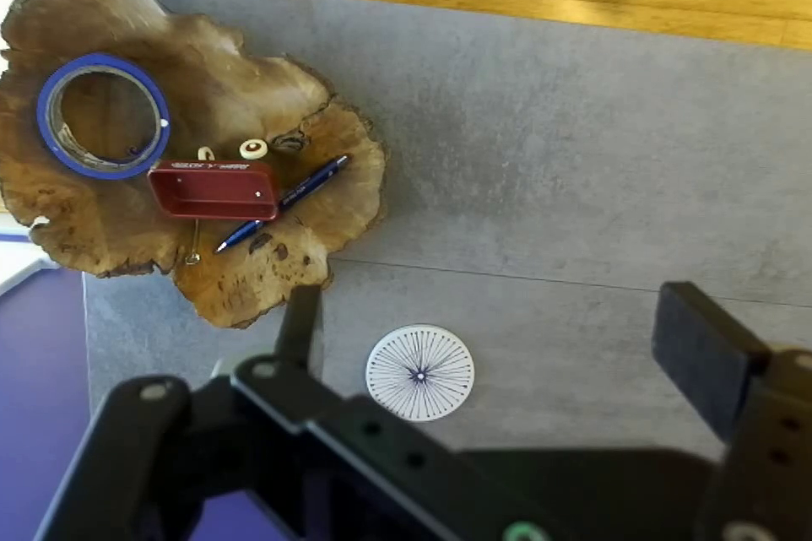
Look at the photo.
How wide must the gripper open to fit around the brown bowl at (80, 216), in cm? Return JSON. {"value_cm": 29.5}
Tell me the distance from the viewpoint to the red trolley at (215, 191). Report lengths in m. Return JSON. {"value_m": 0.488}
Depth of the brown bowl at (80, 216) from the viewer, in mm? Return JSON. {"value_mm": 506}
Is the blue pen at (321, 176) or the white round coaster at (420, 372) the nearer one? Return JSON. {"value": "blue pen"}
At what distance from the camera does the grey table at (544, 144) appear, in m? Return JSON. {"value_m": 0.533}
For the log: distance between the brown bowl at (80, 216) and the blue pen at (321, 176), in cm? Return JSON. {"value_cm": 20.0}
